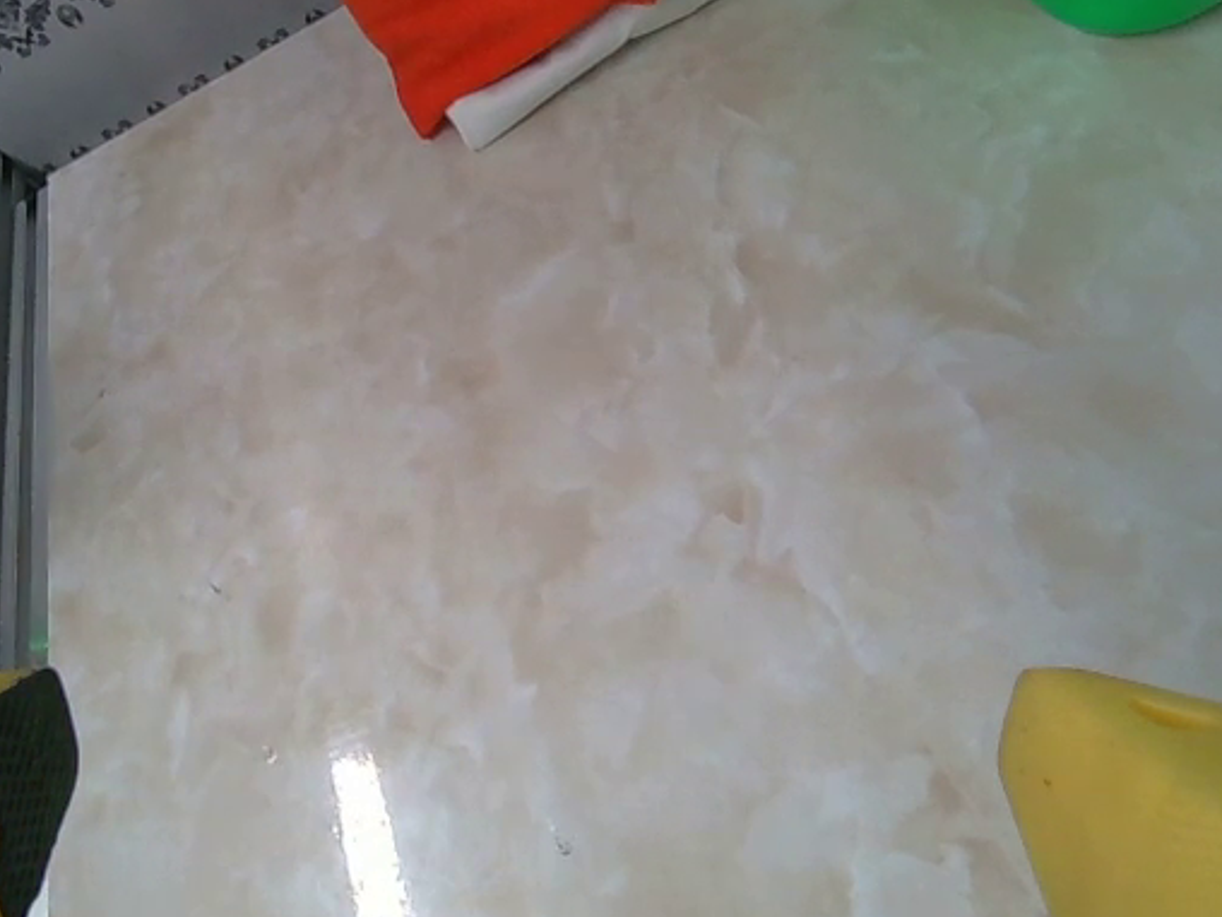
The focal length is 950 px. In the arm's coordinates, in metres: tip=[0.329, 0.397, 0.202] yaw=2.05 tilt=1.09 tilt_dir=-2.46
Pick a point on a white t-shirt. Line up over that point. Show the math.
White t-shirt: pixel (677, 3)
Where the gripper would land: (794, 895)
Error right in the picture ≈ 0.006 m (measured parallel to the ground, though from here the point appears left of the landing spot)
Error up in the picture ≈ 0.334 m
Picture right, in the arm's axes = (cos(yaw), sin(yaw)) = (cos(2.05), sin(2.05)) = (-0.461, 0.887)
Picture up, in the arm's axes = (-sin(yaw), cos(yaw)) = (-0.887, -0.461)
Move = error right × picture right + error up × picture up = 0.006 × (-0.461, 0.887) + 0.334 × (-0.887, -0.461) = (-0.299, -0.149) m
New position = tip + move = (0.329, 0.397) + (-0.299, -0.149) = (0.030, 0.248) m
Length of the move = √((-0.299)² + (-0.149)²) = 0.334 m
Lined up to begin with (within 0.02 m)? 0.334 ≥ 0.02, so no
